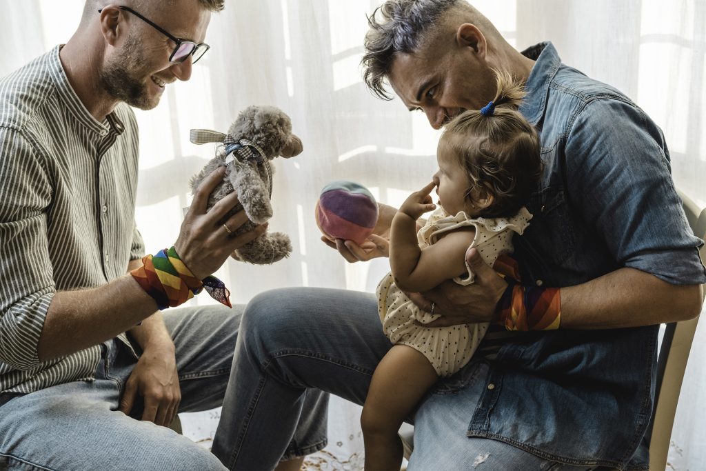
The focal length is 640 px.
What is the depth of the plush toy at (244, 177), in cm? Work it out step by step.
Edges: (251, 105), (251, 263)
Real span ≈ 28.8 cm
Span in the image = 263 − 105 = 158 px
Distance = focal length × real span / span in the image = 640 × 28.8 / 158 = 116.7 cm
